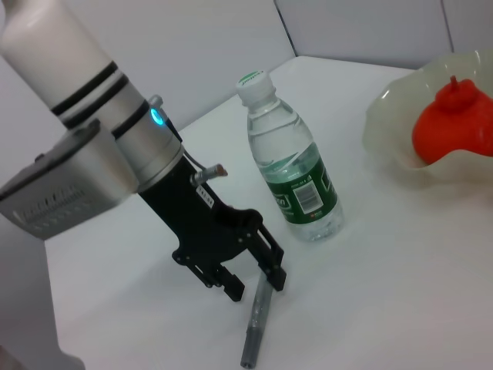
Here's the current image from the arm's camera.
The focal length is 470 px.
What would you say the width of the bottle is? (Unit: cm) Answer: 5.8
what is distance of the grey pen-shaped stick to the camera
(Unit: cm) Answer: 41.4
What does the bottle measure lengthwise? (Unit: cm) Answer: 18.2
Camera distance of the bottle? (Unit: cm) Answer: 42.8
